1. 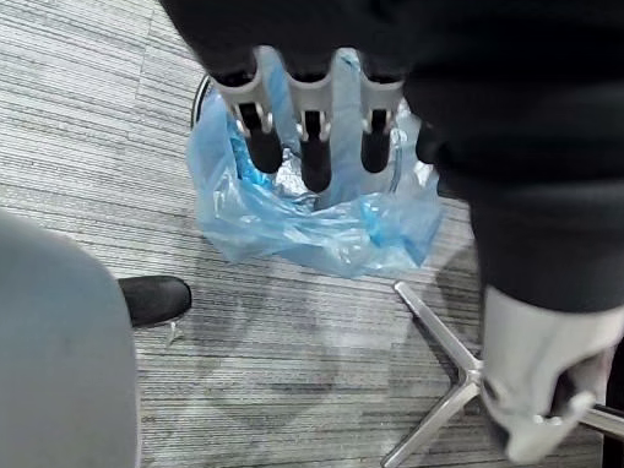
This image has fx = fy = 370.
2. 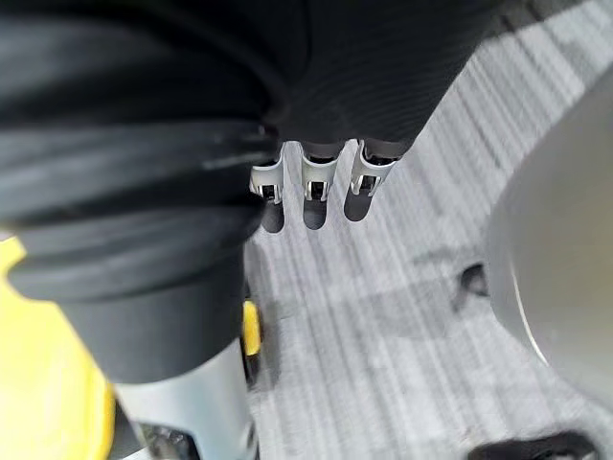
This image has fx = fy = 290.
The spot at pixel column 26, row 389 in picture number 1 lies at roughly 14.3cm from the camera.
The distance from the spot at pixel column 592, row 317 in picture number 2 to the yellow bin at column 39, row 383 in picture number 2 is 47.9cm.
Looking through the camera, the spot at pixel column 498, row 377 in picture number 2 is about 47.5cm away.
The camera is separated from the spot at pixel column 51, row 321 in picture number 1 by 16.0cm.
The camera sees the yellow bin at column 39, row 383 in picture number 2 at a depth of 31.3cm.
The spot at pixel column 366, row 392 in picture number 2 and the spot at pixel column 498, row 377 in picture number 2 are 22.6cm apart.
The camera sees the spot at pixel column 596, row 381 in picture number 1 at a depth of 6.0cm.
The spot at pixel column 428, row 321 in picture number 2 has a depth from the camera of 53.6cm.
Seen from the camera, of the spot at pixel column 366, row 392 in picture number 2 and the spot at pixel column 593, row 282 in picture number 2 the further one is the spot at pixel column 366, row 392 in picture number 2.
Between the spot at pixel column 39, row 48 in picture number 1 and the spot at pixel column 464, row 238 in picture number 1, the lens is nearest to the spot at pixel column 39, row 48 in picture number 1.
